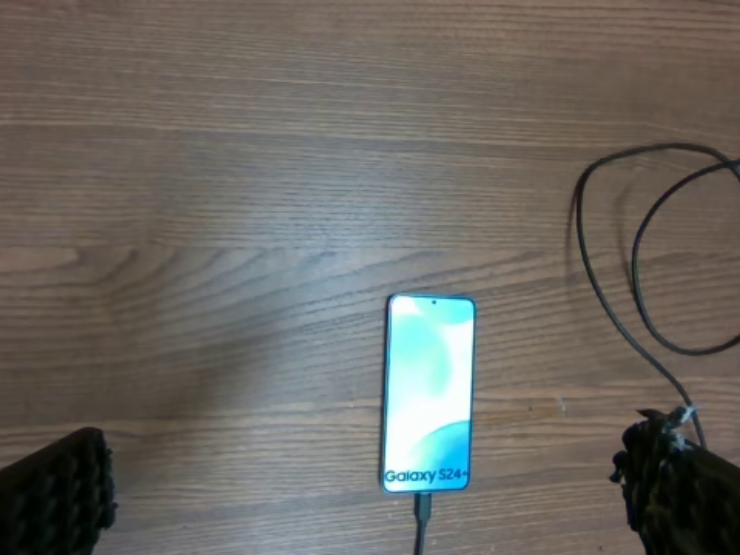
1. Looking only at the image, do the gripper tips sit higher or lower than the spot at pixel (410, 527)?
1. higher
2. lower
1
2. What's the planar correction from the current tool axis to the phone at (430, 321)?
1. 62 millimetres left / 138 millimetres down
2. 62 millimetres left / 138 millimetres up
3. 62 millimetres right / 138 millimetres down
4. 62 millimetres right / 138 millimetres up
3
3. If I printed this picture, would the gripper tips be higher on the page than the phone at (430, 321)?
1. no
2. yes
1
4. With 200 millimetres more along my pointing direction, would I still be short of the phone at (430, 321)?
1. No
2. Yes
2
